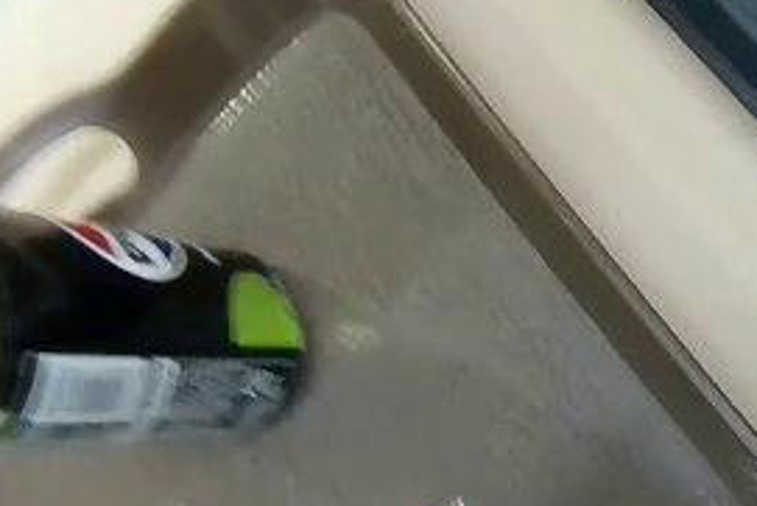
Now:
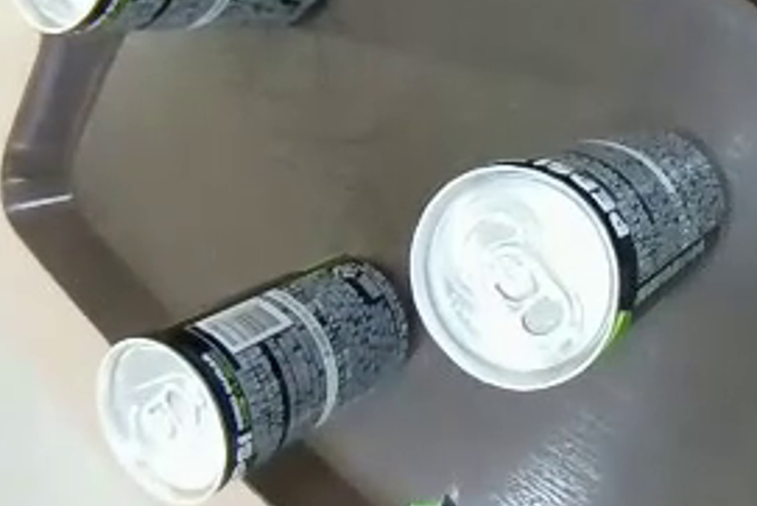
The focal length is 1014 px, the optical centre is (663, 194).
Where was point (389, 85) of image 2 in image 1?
out of view
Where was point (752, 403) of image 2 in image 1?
out of view
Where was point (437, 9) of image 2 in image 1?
[411, 478]
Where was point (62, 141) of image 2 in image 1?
out of view
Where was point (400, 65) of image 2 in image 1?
out of view
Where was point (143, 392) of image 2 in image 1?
out of view
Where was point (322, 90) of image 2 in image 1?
out of view
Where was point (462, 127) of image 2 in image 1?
out of view
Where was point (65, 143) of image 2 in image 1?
out of view
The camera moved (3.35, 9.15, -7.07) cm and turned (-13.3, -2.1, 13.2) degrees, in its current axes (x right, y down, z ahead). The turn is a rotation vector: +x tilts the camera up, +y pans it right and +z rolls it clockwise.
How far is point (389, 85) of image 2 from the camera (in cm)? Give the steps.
In image 1: out of view, so can't triangulate
Depth ≈ 35.5 cm
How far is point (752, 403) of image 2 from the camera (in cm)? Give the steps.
In image 1: out of view, so can't triangulate
Depth ≈ 34.0 cm
